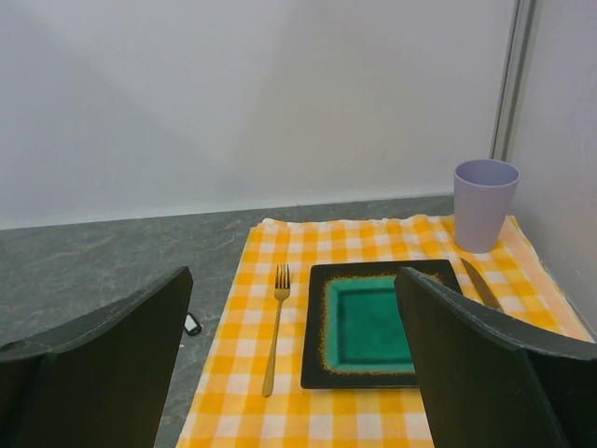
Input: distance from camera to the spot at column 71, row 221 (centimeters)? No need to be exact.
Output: 88 cm
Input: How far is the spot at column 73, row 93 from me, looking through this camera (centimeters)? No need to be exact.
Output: 70 cm
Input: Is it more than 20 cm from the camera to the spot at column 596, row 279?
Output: Yep
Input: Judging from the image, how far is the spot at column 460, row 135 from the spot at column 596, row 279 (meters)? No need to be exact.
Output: 0.34 m
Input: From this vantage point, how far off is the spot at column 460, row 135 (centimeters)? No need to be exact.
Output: 69 cm
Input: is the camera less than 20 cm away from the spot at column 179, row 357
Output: Nope
